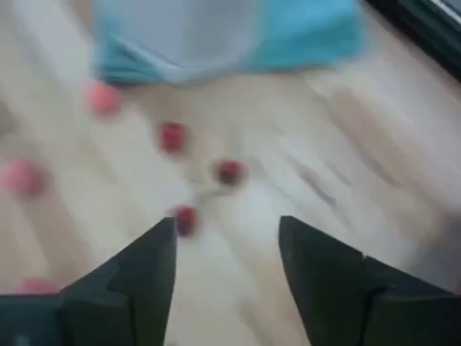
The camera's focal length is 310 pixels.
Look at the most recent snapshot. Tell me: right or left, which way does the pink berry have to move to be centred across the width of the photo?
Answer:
Right.
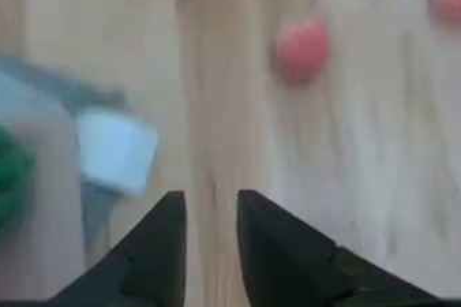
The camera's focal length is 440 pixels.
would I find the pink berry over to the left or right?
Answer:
Right.
